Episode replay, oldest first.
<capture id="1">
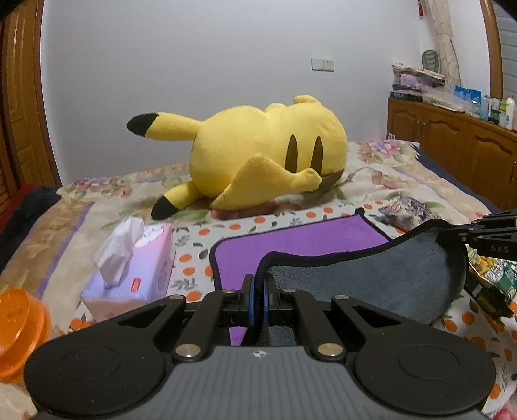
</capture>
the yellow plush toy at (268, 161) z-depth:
42.5 centimeters
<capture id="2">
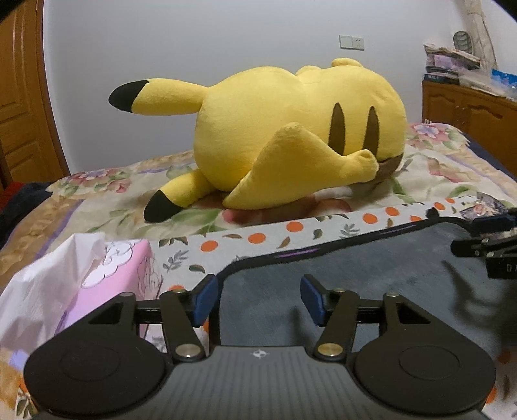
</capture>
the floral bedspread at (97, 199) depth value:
46.5 centimeters
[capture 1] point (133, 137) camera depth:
135.1 centimeters
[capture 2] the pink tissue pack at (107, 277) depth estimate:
15.9 centimeters
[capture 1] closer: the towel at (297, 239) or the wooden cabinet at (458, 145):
the towel
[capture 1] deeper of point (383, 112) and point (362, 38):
point (383, 112)
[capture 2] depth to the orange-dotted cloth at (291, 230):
29.1 centimeters
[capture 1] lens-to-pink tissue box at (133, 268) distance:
25.5 centimeters
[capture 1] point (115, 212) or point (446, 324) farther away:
point (115, 212)
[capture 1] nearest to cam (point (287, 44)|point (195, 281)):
point (195, 281)
